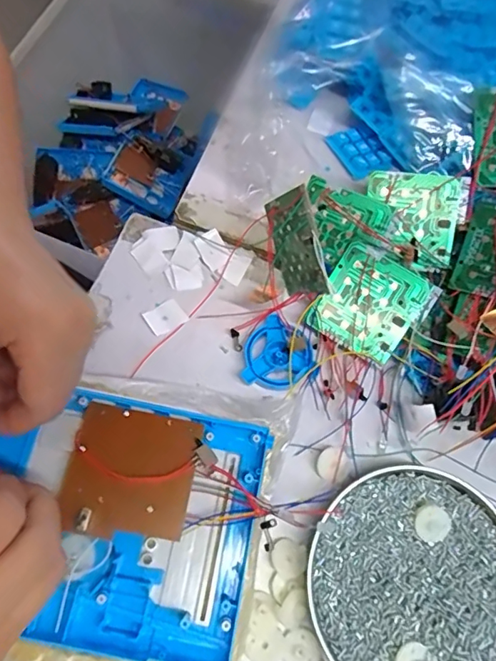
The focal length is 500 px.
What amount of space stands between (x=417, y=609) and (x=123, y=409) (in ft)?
0.72

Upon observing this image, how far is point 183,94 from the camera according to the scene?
1.10m

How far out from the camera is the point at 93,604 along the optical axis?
27.8cm

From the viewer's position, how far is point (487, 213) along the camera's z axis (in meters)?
0.37

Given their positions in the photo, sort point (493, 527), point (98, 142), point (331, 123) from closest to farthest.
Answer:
point (493, 527) → point (331, 123) → point (98, 142)

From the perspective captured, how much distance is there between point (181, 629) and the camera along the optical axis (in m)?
0.28

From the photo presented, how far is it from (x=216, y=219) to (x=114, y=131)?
26.07 inches

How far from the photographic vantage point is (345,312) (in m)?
0.37

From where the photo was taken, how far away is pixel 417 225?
0.38m

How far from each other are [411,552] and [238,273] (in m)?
0.23

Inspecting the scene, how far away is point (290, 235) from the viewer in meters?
0.35

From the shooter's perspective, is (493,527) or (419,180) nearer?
(493,527)

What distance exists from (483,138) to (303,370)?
8.61 inches

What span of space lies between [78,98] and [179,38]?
0.27 meters

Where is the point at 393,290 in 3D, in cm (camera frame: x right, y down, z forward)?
(10.7, -2.9, 36.5)

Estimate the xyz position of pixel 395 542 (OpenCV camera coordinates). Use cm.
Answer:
(9.6, 13.8, 32.6)

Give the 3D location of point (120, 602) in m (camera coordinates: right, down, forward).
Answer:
(-0.071, 0.151, 0.279)

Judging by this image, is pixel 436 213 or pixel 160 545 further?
pixel 436 213

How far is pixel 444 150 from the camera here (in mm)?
381

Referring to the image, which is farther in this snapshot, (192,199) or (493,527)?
(192,199)

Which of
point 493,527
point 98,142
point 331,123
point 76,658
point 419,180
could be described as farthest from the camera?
point 98,142

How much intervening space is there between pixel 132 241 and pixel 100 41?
0.89 m

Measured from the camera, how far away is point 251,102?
43.2 centimetres
